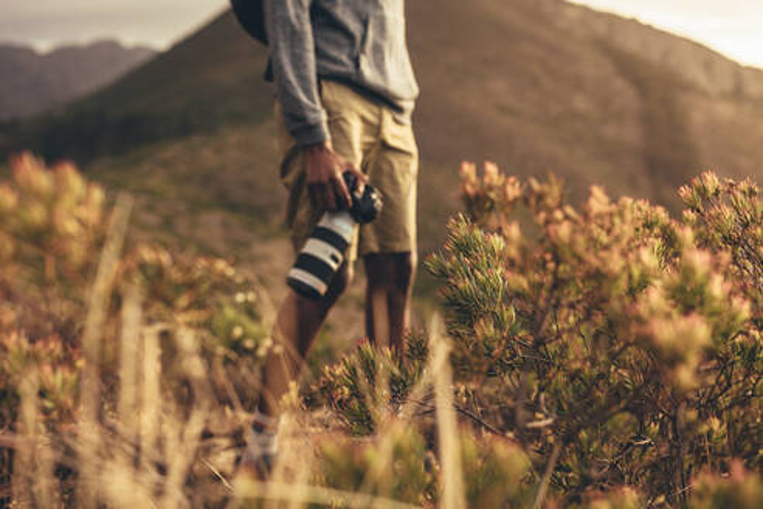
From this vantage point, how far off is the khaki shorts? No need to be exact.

1.5m

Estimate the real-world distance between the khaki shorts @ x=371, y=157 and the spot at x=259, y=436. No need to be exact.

0.7m

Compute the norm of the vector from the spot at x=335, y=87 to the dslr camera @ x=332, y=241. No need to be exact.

0.4m

